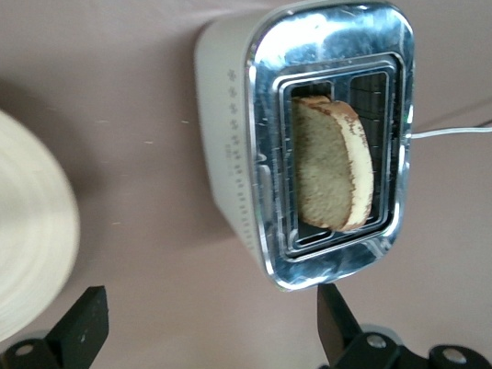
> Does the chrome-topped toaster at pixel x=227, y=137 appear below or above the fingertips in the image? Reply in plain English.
The chrome-topped toaster at pixel x=227, y=137 appears above the fingertips in the image.
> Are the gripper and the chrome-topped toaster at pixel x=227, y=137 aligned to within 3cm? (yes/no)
No.
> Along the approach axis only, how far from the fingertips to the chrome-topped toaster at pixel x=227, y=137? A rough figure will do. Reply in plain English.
Depth-wise, along the approach, the chrome-topped toaster at pixel x=227, y=137 lies in front of the fingers by 16cm.
